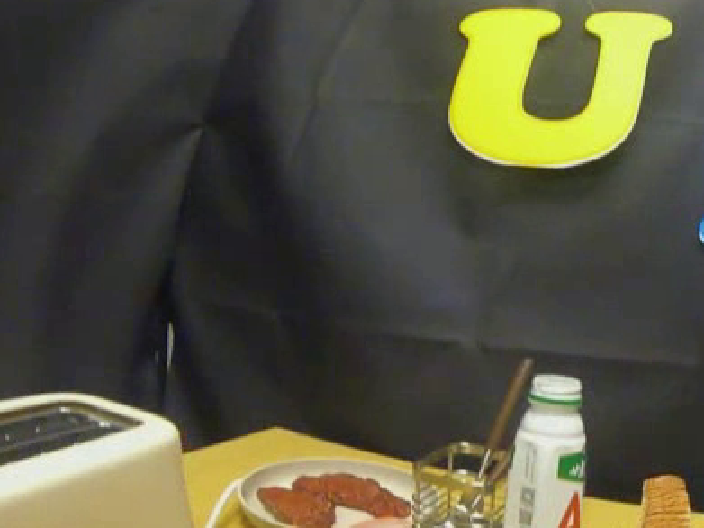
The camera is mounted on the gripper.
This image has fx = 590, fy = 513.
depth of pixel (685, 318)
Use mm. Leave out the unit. 646
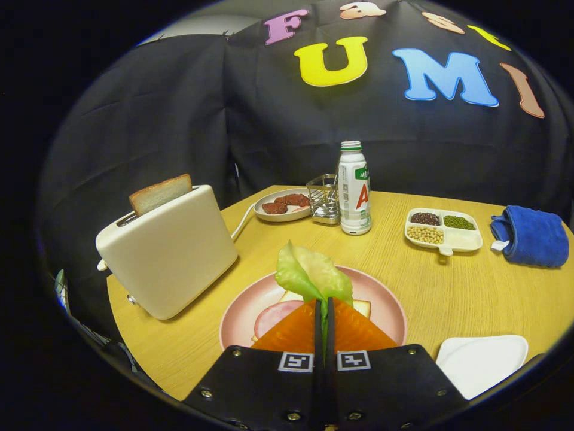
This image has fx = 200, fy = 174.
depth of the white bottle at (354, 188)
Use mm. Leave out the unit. 327
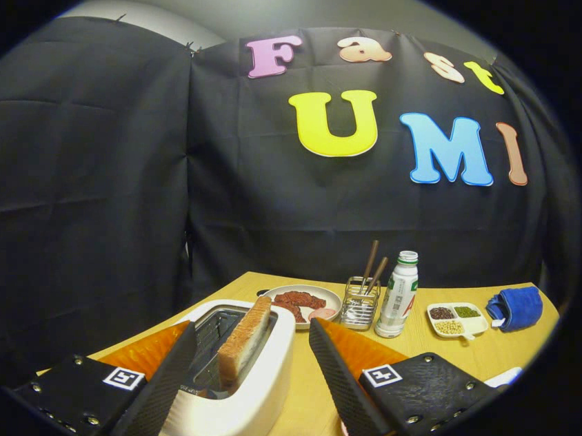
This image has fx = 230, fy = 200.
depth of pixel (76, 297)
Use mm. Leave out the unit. 386
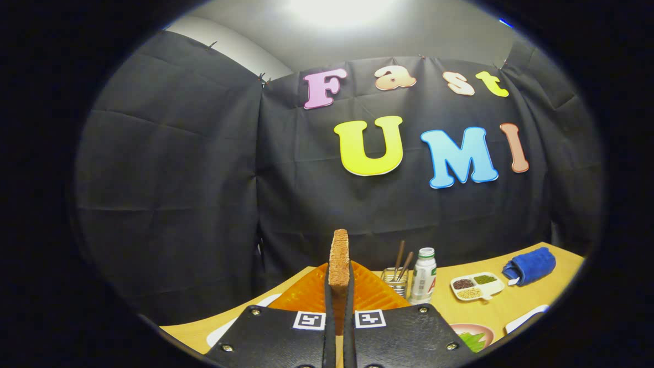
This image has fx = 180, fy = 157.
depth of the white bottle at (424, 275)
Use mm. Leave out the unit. 313
